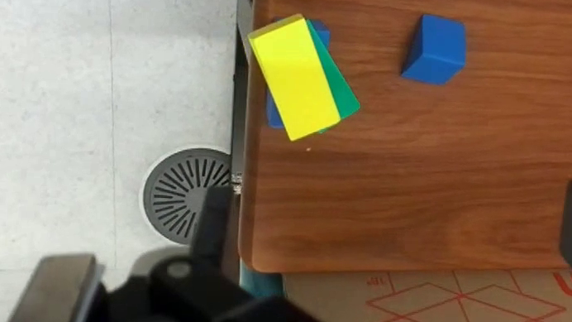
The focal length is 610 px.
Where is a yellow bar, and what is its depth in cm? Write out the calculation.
Location: (296, 78)
Endpoints: (273, 23), (320, 131)
Span in pixels = √((320 − 273)² + (131 − 23)²) = 118 px
Actual span ≈ 6.1 cm
Distance = focal length × actual span / span in pixels = 610 × 6.1 / 118 = 31.5 cm
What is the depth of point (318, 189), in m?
0.397
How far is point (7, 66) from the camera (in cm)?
106.8
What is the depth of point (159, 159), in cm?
116.7
